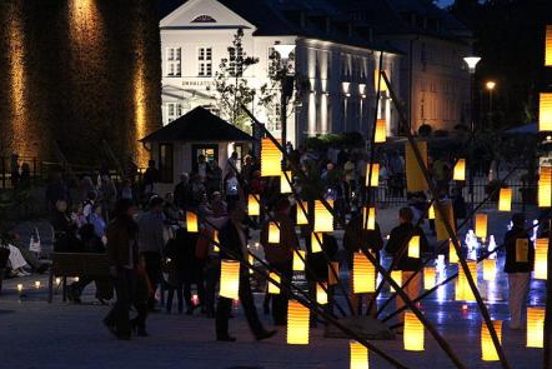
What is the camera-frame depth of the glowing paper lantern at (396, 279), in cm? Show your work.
Edges: (395, 270), (394, 292)
Real span across the line of sight ≈ 27.4 cm
Apparent span = sqrt((395 - 394)^2 + (292 - 270)^2) = 22 px
Focal length ≈ 1620 px
Depth = focal length * real span / apparent span = 1620 * 27.4 / 22 = 2017.6 cm
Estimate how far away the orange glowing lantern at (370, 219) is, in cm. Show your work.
Edges: (369, 206), (369, 230)
Real span across the line of sight ≈ 31.0 cm
Apparent span = 230 - 206 = 24 px
Depth = focal length * real span / apparent span = 1620 * 31.0 / 24 = 2092.5 cm
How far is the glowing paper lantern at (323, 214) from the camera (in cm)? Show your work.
Edges: (319, 200), (319, 232)
Real span across the line of sight ≈ 38.3 cm
Apparent span = 232 - 200 = 32 px
Depth = focal length * real span / apparent span = 1620 * 38.3 / 32 = 1938.9 cm
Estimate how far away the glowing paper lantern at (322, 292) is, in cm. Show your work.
Edges: (320, 283), (322, 305)
Real span across the line of sight ≈ 26.9 cm
Apparent span = sqrt((322 - 320)^2 + (305 - 283)^2) = 22 px
Depth = focal length * real span / apparent span = 1620 * 26.9 / 22 = 1980.8 cm
